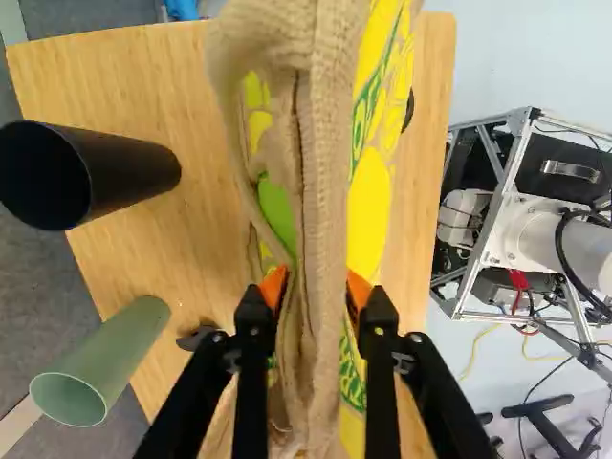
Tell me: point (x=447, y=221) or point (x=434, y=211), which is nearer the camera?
point (x=434, y=211)
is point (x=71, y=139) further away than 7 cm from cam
Yep
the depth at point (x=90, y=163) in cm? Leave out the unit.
17.9
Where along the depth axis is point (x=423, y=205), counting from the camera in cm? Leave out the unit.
37.8
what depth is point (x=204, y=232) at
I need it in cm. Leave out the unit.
36.9
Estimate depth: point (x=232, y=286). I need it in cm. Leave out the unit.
40.4
